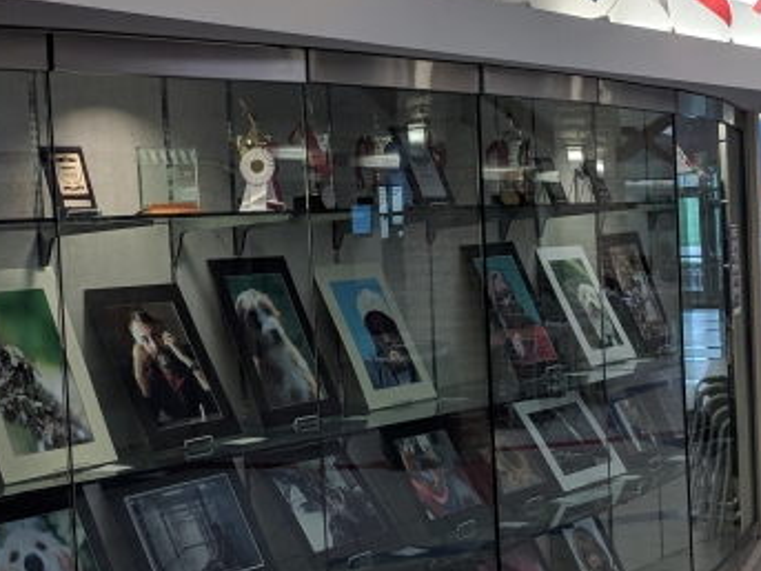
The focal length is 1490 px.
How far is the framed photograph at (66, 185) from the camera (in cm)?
390.1
